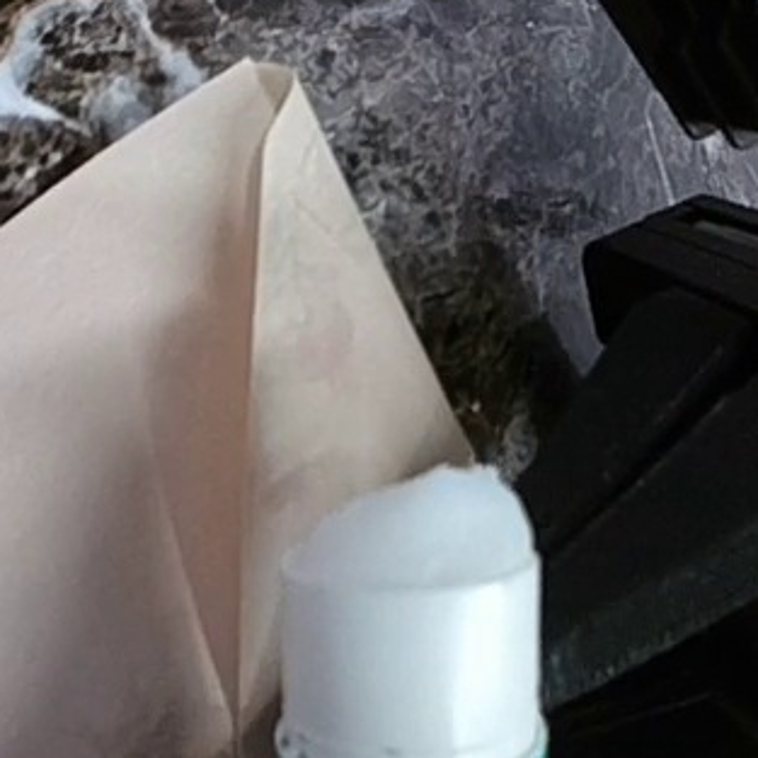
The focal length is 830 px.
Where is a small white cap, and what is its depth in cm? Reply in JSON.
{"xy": [410, 592], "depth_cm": 5.7}
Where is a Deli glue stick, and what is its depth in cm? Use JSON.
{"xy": [410, 737], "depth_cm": 5.7}
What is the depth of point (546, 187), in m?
0.145
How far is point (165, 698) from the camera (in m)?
0.085
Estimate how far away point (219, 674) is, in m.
0.090
